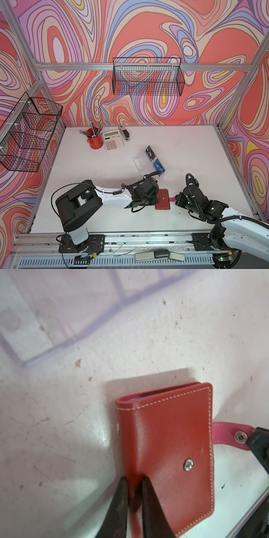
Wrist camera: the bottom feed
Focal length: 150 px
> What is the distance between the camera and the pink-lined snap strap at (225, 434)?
13.3 cm.
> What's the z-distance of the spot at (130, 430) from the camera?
8.0 cm.
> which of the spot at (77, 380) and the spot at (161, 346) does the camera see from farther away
The spot at (161, 346).
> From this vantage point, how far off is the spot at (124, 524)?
6.1 cm.
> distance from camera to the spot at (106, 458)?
9.3 cm.
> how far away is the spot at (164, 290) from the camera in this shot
9.8 cm.
